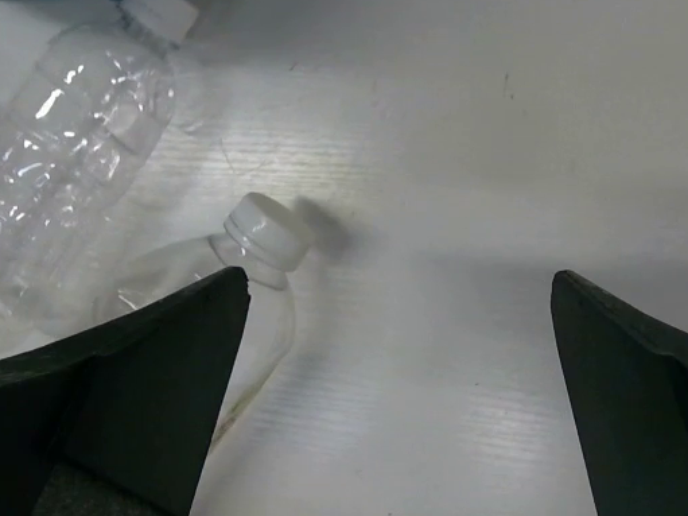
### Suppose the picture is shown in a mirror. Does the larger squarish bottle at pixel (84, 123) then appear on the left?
no

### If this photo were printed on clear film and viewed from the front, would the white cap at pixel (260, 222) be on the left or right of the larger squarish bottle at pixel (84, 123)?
right

